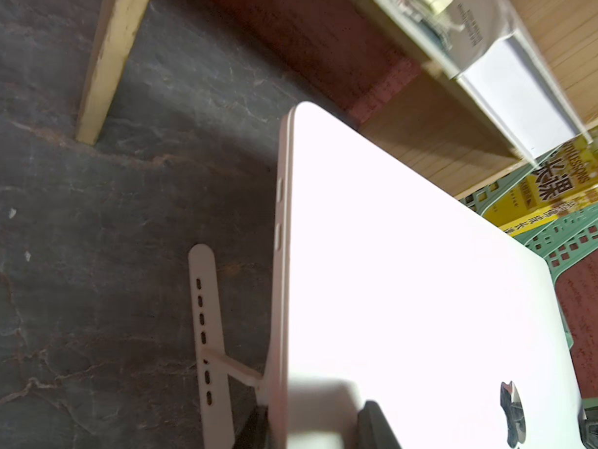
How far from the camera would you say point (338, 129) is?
0.444ft

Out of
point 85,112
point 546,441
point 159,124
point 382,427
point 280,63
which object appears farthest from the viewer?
point 280,63

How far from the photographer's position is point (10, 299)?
0.205 meters

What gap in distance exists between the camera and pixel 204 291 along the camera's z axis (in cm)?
28.1

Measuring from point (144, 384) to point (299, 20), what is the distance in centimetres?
48.2

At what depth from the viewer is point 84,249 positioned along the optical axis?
0.241 meters

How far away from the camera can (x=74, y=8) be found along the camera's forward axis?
1.046 ft

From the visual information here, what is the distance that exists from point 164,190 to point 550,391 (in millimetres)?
332

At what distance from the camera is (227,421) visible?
0.250 m

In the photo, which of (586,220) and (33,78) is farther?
(586,220)

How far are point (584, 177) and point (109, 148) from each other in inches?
21.70

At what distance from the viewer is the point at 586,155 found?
16.73 inches

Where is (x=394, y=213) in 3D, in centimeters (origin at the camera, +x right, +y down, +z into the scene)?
(4.3, -0.4, 14.6)

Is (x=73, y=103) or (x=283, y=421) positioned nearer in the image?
(x=283, y=421)

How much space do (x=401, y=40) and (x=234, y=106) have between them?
239 mm

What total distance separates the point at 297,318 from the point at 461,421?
0.101 meters

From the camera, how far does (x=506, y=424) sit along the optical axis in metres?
0.164

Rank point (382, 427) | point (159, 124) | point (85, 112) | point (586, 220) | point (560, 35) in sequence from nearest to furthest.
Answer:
point (382, 427) → point (85, 112) → point (159, 124) → point (560, 35) → point (586, 220)

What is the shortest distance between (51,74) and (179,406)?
0.866 feet

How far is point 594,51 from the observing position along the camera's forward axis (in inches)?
12.69

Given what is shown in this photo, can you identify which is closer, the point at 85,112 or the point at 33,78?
the point at 85,112

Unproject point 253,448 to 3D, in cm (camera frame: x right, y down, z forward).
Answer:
(-1.0, 4.4, 6.9)

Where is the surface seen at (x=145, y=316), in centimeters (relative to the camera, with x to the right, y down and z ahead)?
(-11.2, 6.4, 24.7)
